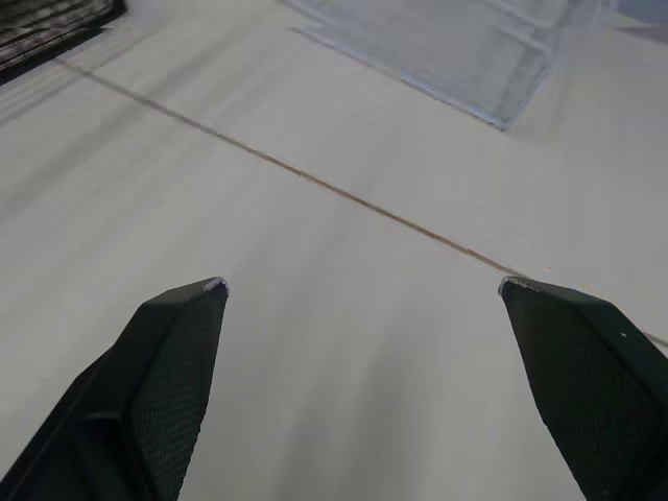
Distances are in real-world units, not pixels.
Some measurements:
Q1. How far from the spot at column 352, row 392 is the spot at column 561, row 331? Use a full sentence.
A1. The 3D distance between the spot at column 561, row 331 and the spot at column 352, row 392 comes to 11.2 cm.

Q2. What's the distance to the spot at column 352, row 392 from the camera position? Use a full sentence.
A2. Seen from the camera, the spot at column 352, row 392 lies at a depth of 17.3 cm.

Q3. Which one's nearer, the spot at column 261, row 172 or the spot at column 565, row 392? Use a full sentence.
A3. Of the spot at column 565, row 392 and the spot at column 261, row 172, the one nearer the lens is the spot at column 565, row 392.

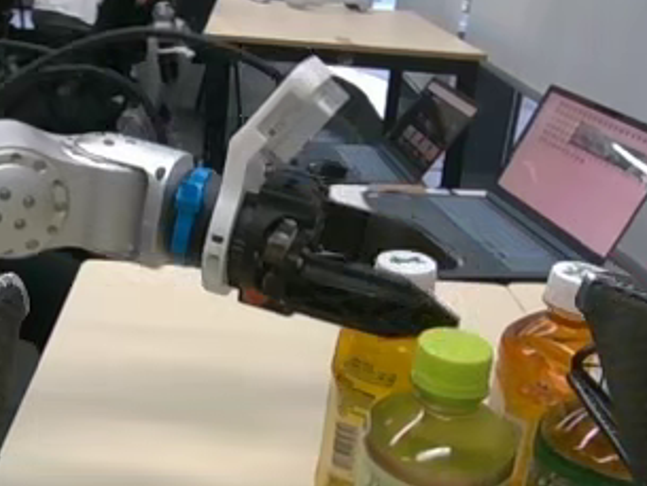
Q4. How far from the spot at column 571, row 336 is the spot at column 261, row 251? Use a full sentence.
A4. The 3D distance between the spot at column 261, row 251 and the spot at column 571, row 336 comes to 15.6 cm.

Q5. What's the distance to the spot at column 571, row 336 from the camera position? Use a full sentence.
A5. Seen from the camera, the spot at column 571, row 336 lies at a depth of 40.7 cm.

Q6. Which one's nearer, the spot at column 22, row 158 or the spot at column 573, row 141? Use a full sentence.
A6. Of the spot at column 573, row 141 and the spot at column 22, row 158, the one nearer the lens is the spot at column 22, row 158.

